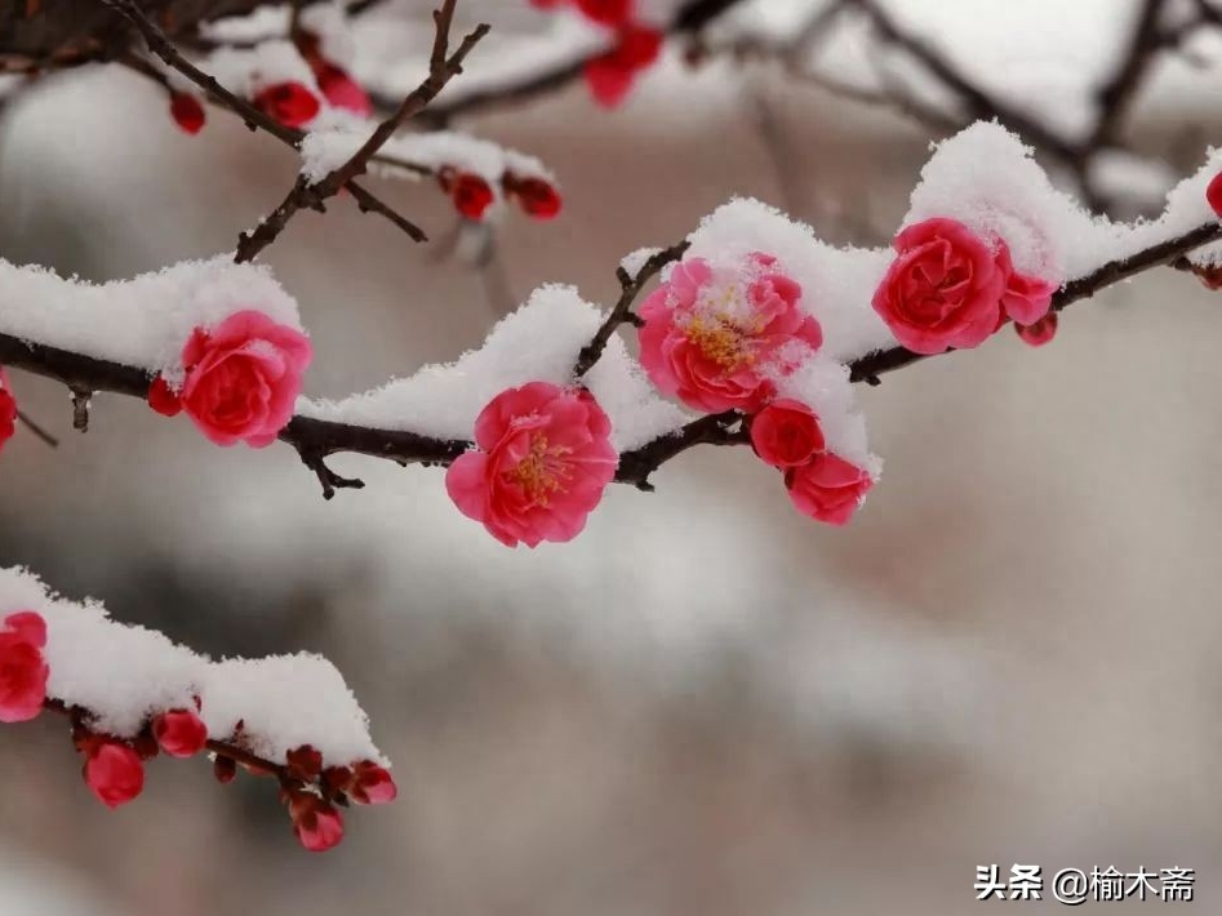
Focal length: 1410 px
Operator: Please check if the open flower seen at x=724, y=333's width goes beyond 2 inches.
Options: No | Yes
Robot: No
Operator: Can you measure the dark brown branch seen at x=83, y=715 to the open flower seen at x=724, y=333?
Options: 10 inches | 22 inches | 5 inches
Robot: 5 inches
Operator: Compute the real length of the thin twig seen at x=625, y=305.
Options: 3 inches | 1 inch | 2 inches | 6 inches
Robot: 1 inch
